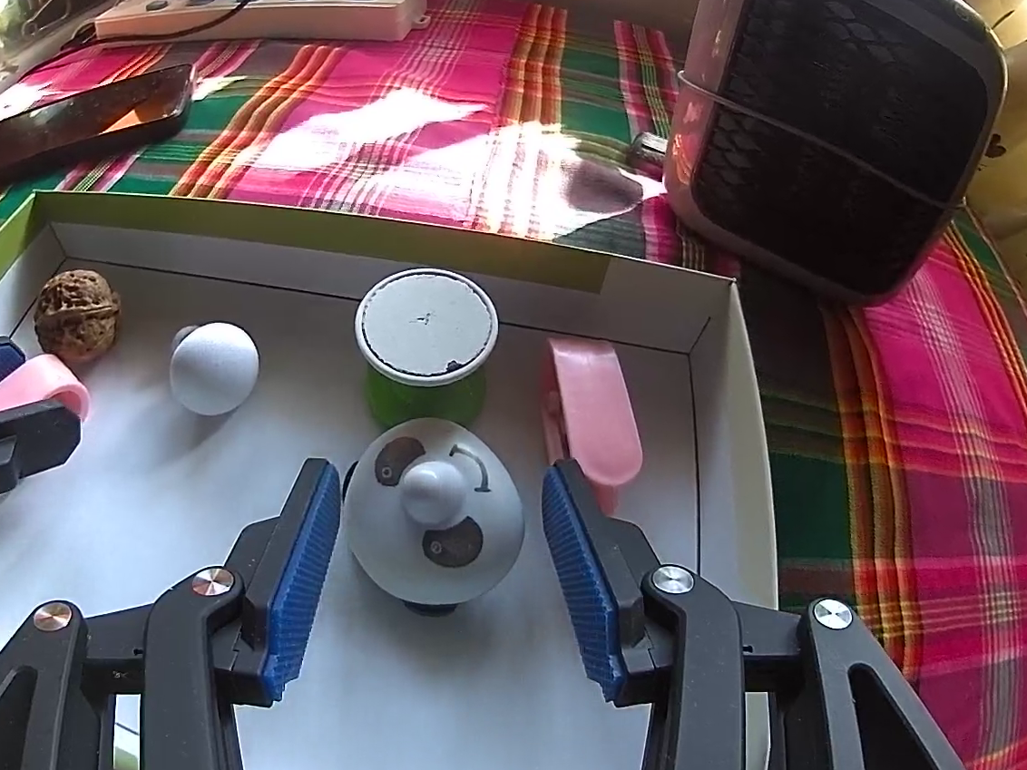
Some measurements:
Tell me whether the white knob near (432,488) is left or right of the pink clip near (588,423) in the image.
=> left
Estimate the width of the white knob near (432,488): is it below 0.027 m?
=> Yes
